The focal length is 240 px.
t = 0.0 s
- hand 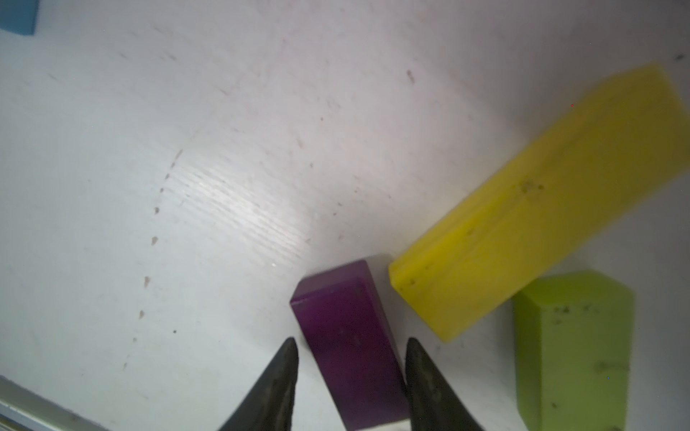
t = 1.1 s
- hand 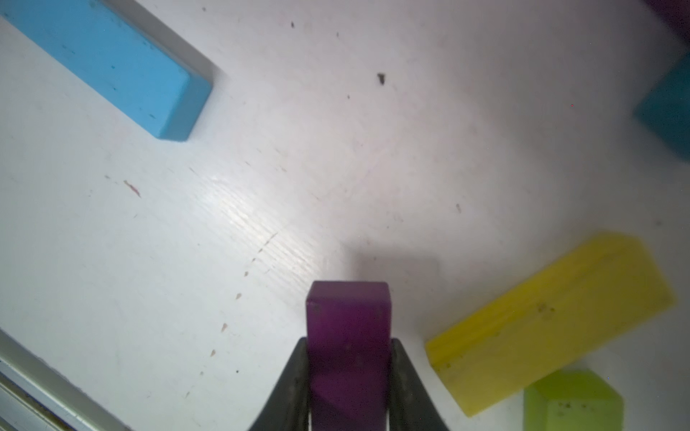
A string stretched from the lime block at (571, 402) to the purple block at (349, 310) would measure 10.6 cm.
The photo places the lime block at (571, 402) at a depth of 10.1 cm.
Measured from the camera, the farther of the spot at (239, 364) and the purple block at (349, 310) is the spot at (239, 364).
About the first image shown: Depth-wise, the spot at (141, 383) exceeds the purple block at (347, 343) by 3.1 cm.
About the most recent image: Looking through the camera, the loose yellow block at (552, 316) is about 9.5 cm away.
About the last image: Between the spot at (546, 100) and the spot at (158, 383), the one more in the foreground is the spot at (546, 100).
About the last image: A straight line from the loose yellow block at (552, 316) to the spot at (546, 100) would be 8.0 cm long.
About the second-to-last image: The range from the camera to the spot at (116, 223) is 9.4 cm.
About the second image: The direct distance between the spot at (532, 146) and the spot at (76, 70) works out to 18.6 cm.
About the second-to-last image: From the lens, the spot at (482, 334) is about 10.1 cm away.
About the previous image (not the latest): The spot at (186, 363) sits 11.1 cm from the camera.
